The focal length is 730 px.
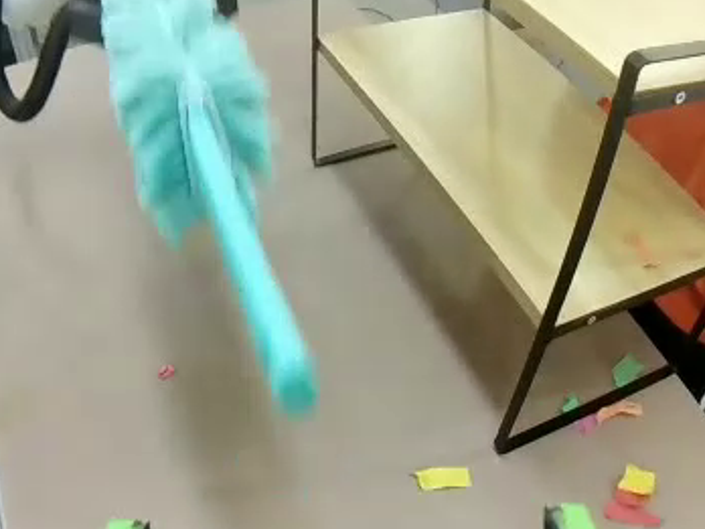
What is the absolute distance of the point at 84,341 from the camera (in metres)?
0.641

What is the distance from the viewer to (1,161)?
32.25 inches

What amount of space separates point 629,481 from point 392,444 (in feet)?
0.662

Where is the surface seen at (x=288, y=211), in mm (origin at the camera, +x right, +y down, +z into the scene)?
(-67, -56, 766)

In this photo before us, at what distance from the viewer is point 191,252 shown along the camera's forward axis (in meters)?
0.722

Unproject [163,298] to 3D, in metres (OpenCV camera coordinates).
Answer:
(-0.180, 0.032, 0.679)

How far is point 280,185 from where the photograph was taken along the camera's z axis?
0.796 meters

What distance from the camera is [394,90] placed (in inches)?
25.42

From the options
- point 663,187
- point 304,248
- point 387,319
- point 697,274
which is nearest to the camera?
point 697,274

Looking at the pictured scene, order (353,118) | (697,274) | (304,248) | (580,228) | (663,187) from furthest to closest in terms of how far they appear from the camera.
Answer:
1. (353,118)
2. (304,248)
3. (663,187)
4. (697,274)
5. (580,228)

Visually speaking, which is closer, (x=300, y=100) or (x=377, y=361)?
(x=377, y=361)

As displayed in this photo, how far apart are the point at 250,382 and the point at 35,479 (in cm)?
20.2

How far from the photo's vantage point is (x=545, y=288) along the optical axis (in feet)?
1.609

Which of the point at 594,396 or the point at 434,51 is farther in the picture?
the point at 434,51

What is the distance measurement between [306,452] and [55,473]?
0.209 m

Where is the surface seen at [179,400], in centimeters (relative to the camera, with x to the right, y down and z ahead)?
(-14.7, 11.5, 60.4)

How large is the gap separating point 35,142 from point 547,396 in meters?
0.665

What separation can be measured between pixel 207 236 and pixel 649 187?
1.411 feet

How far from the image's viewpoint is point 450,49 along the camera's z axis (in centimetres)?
70.1

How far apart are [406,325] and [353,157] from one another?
0.248 m

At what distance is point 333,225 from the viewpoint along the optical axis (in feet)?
2.481

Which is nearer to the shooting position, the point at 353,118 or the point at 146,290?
the point at 146,290

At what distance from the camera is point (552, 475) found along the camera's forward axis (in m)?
0.568
